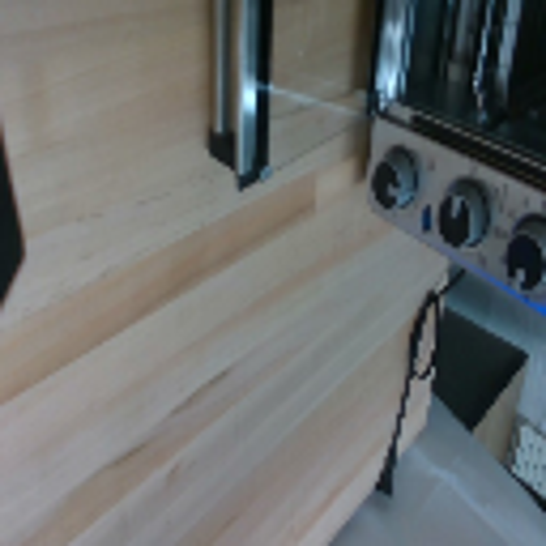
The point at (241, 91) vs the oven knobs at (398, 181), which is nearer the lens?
The point at (241, 91)
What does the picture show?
A tilted, blurry view of pale wooden surfaces beside a metallic appliance with a row of dark knobs, with a black cord hanging near a grey surface below.
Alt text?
Light wood surfaces next to a silver appliance with round control knobs.
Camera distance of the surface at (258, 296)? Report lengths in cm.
47.8 cm
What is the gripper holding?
Nothing can be seen held in the gripper.
